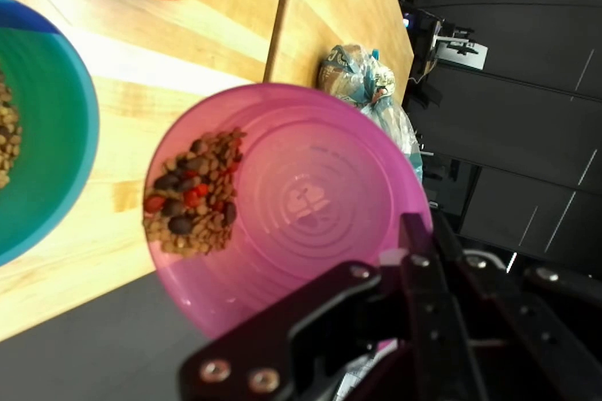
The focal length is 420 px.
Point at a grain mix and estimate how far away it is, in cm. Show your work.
Position in the image: (191, 193)
Edge pixels: (184, 256), (197, 139)
Apparent size = √((197 − 184)² + (256 − 139)²) = 118 px
Real size ≈ 4.9 cm
Depth = focal length × real size / apparent size = 420 × 4.9 / 118 = 17.4 cm
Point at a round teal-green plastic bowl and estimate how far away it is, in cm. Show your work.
Position in the image: (41, 64)
Edge pixels: (39, 15), (39, 240)
Apparent size = 240 − 15 = 225 px
Real size ≈ 10.7 cm
Depth = focal length × real size / apparent size = 420 × 10.7 / 225 = 20.0 cm
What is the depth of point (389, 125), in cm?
69.5
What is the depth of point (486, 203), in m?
5.453
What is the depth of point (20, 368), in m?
0.281
